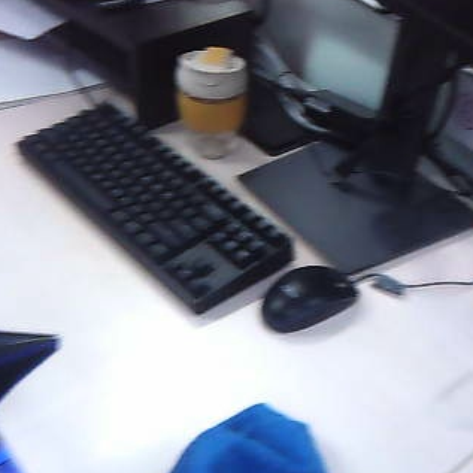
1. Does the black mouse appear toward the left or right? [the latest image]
right
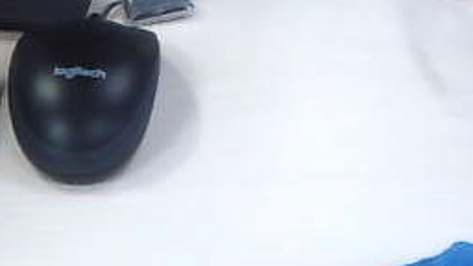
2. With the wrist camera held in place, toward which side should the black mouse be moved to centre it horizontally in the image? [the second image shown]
right
